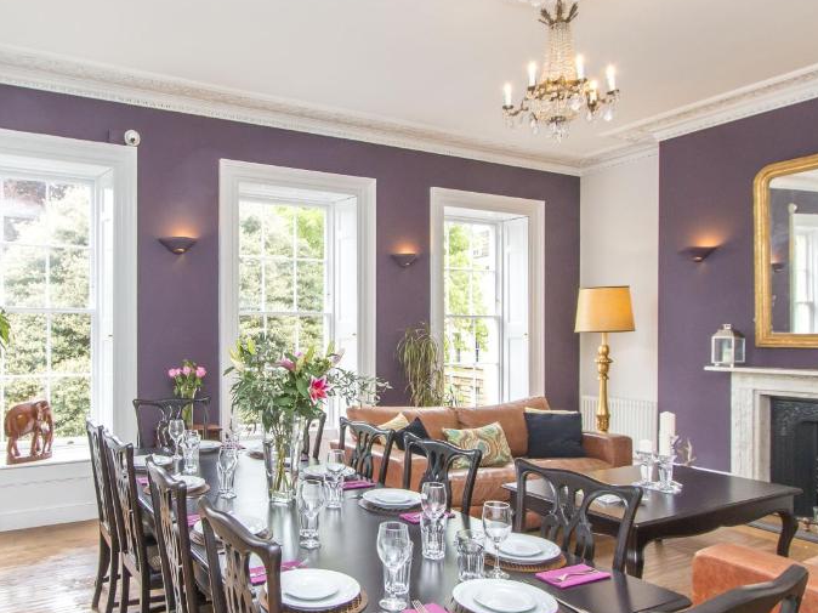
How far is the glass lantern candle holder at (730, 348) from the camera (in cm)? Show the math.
Edge pixels: (727, 323), (727, 368)
True span ≈ 33.9 cm
Span in pixels = 368 - 323 = 45 px
Focal length ≈ 710 px
Depth = focal length · true span / span in pixels = 710 · 33.9 / 45 = 534.9 cm
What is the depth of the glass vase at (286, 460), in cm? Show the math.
Edge pixels: (289, 417), (275, 504)
True span ≈ 33.6 cm
Span in pixels = √((289 - 275)² + (504 - 417)²) = 88 px
Depth = focal length · true span / span in pixels = 710 · 33.6 / 88 = 271.1 cm
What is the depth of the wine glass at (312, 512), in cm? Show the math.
Edge pixels: (312, 474), (307, 549)
True span ≈ 23.0 cm
Span in pixels = √((312 - 307)² + (549 - 474)²) = 75 px
Depth = focal length · true span / span in pixels = 710 · 23.0 / 75 = 217.7 cm
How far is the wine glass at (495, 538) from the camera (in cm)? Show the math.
Edge pixels: (496, 500), (496, 577)
True span ≈ 20.6 cm
Span in pixels = 577 - 500 = 77 px
Depth = focal length · true span / span in pixels = 710 · 20.6 / 77 = 189.9 cm
